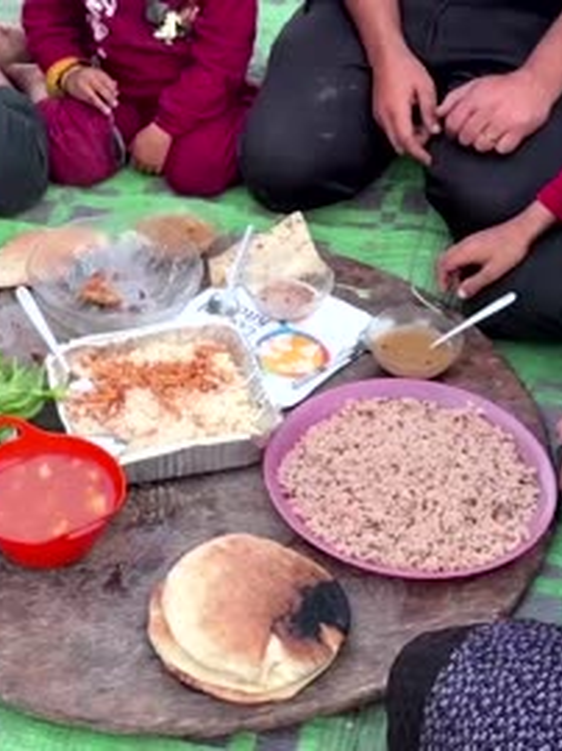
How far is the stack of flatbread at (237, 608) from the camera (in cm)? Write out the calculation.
Edge pixels: (147, 618), (351, 618)
Physical size across the line of sight ≈ 25.6 cm
Size in the image = 351 - 147 = 204 px
Focal length ≈ 1390 px
Distance from the camera = focal length * physical size / size in the image = 1390 * 25.6 / 204 = 174.4 cm
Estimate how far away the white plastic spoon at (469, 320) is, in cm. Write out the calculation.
Edge pixels: (428, 347), (516, 294)
Physical size across the line of sight ≈ 15.9 cm
Size in the image = sqrt((516 - 428)^2 + (347 - 294)^2) = 103 px
Distance from the camera = focal length * physical size / size in the image = 1390 * 15.9 / 103 = 214.6 cm
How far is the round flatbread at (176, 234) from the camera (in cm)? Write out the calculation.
Edge pixels: (138, 231), (216, 231)
Physical size across the line of sight ≈ 13.5 cm
Size in the image = 216 - 138 = 78 px
Distance from the camera = focal length * physical size / size in the image = 1390 * 13.5 / 78 = 240.6 cm
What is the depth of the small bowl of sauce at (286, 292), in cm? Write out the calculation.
Edge pixels: (250, 291), (334, 280)
Physical size across the line of sight ≈ 13.7 cm
Size in the image = sqrt((334 - 250)^2 + (291 - 280)^2) = 85 px
Distance from the camera = focal length * physical size / size in the image = 1390 * 13.7 / 85 = 224.0 cm
